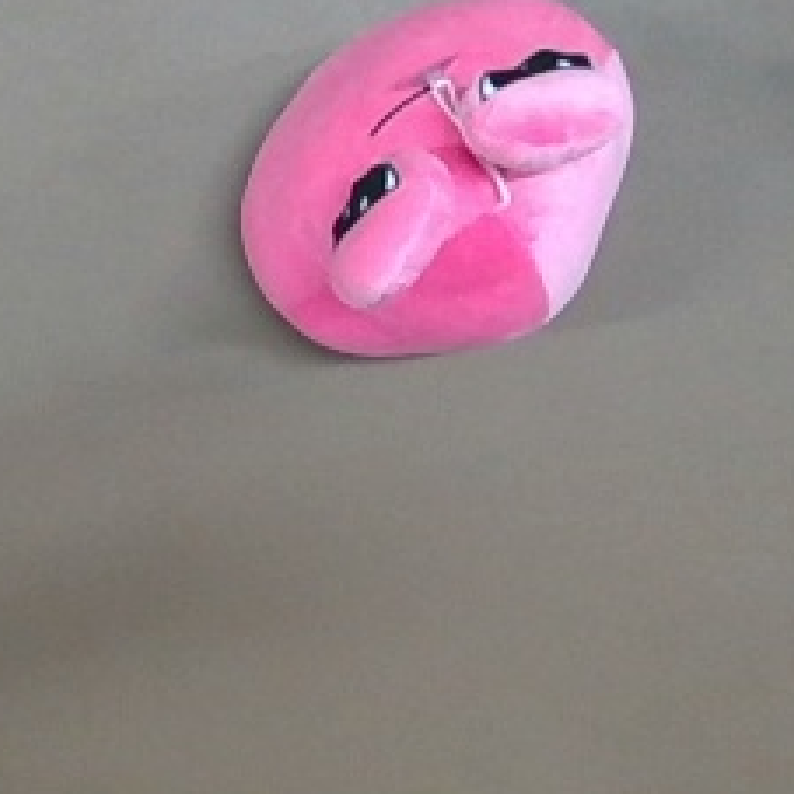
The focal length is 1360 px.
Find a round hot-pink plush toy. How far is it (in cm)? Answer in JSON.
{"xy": [435, 180], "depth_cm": 50.8}
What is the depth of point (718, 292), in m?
0.696
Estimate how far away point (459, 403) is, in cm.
70.7
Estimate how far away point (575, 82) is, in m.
0.489
